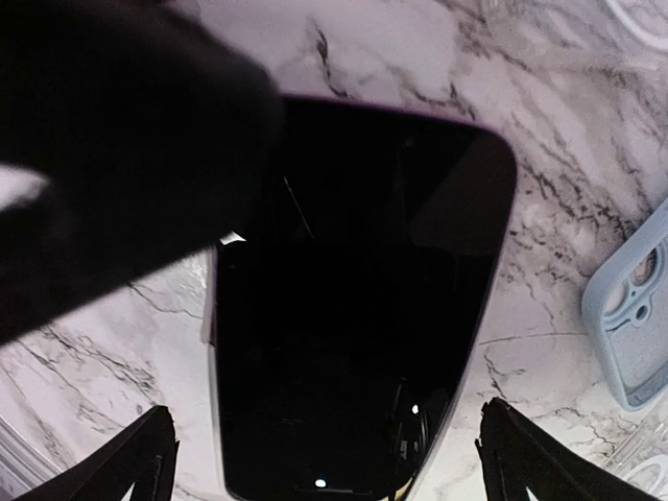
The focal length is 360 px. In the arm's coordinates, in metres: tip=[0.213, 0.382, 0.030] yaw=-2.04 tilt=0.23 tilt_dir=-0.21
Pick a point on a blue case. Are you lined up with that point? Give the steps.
Blue case: pixel (627, 328)
Where the gripper would land: (332, 392)
Error right in the picture ~ 0.112 m
Error up in the picture ~ 0.019 m
Picture right, in the arm's axes = (cos(yaw), sin(yaw)) = (cos(-2.04), sin(-2.04)) = (-0.452, -0.892)
Picture up, in the arm's axes = (-sin(yaw), cos(yaw)) = (0.892, -0.452)
Move = error right * picture right + error up * picture up = 0.112 * (-0.452, -0.892) + 0.019 * (0.892, -0.452) = (-0.034, -0.108) m
Target = tip + move = (0.213, 0.382) + (-0.034, -0.108) = (0.179, 0.274) m
Length of the move = sqrt((-0.034)**2 + (-0.108)**2) = 0.113 m
Lined up (within 0.02 m)? 0.113 >= 0.02, so no
